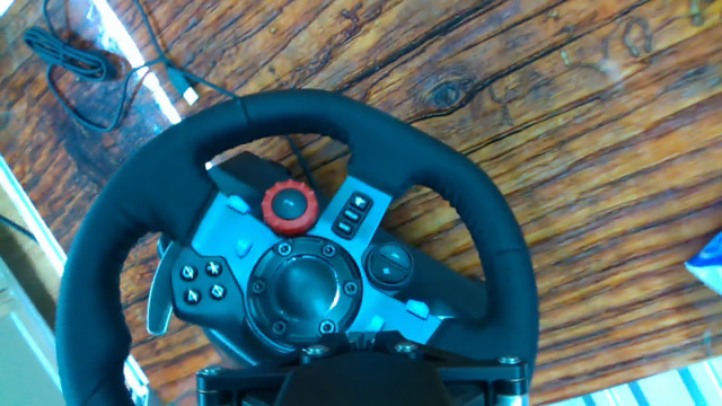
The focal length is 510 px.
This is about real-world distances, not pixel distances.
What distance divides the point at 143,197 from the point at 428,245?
24.1 cm

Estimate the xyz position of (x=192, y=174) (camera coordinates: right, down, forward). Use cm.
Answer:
(-11.1, -2.3, 32.6)

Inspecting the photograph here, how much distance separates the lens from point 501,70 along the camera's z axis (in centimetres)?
39.6

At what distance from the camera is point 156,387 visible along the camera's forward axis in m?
0.625

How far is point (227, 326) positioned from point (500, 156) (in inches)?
9.74

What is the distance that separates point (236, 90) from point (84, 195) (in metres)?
0.239

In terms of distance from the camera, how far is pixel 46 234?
612 millimetres

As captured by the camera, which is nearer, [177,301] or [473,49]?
[177,301]

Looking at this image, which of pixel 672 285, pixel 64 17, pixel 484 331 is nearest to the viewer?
pixel 484 331

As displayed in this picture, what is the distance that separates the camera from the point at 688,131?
0.365 m

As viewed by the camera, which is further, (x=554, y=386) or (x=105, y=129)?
(x=105, y=129)

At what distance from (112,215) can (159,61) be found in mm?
238

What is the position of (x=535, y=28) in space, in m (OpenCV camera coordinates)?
(0.126, -0.135, 0.381)

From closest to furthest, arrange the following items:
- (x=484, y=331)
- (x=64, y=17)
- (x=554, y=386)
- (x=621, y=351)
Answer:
1. (x=484, y=331)
2. (x=621, y=351)
3. (x=554, y=386)
4. (x=64, y=17)

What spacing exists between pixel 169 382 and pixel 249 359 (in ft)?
1.169

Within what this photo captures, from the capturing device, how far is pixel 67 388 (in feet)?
0.891

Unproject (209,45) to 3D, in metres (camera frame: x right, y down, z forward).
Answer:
(-0.145, -0.152, 0.473)

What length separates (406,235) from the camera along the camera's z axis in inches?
18.07

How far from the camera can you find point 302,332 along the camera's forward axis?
0.305 m

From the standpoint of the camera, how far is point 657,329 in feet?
1.340

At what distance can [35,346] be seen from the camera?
182.2cm

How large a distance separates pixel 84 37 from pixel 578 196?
0.495 meters

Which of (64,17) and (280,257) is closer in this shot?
(280,257)
